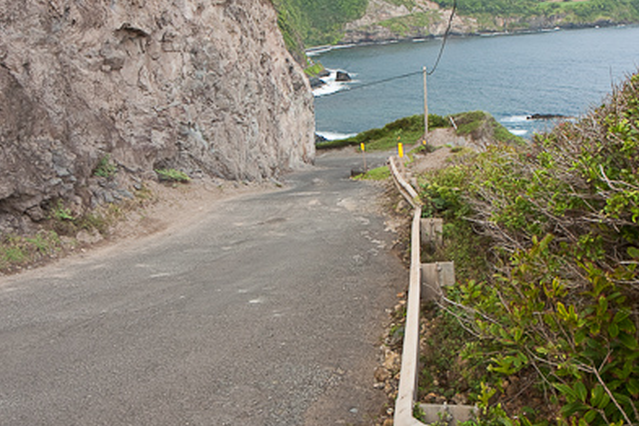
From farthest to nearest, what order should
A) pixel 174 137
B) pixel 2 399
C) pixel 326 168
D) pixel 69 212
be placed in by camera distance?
pixel 326 168, pixel 174 137, pixel 69 212, pixel 2 399

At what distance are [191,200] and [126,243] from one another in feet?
15.6

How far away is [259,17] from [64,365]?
24082 millimetres

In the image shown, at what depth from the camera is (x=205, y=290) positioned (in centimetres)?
957

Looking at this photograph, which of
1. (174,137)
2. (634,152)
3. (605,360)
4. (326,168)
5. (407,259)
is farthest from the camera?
(326,168)

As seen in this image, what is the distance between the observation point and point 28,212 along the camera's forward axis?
12.9m

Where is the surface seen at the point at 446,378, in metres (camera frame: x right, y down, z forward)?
(1.16, 1.51, 5.95)

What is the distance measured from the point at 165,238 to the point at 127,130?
4.92 metres

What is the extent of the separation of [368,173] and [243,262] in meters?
17.0

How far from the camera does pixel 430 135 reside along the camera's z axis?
46.2 metres

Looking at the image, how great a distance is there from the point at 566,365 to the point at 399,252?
709 cm

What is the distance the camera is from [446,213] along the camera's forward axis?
37.0 ft

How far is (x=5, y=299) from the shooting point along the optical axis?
373 inches

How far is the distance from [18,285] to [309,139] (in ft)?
95.3

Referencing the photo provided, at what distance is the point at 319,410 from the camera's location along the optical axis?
5.78m

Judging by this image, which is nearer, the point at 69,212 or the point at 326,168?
the point at 69,212

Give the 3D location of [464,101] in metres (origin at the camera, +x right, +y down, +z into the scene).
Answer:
(17.65, -13.63, 78.48)

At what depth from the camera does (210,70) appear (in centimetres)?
2186

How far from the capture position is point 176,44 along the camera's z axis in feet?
65.3

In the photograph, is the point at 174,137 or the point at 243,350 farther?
the point at 174,137

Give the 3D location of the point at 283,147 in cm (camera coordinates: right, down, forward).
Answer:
(-173, -318, 3098)

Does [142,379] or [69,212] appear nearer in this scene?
[142,379]

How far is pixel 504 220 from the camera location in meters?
6.53
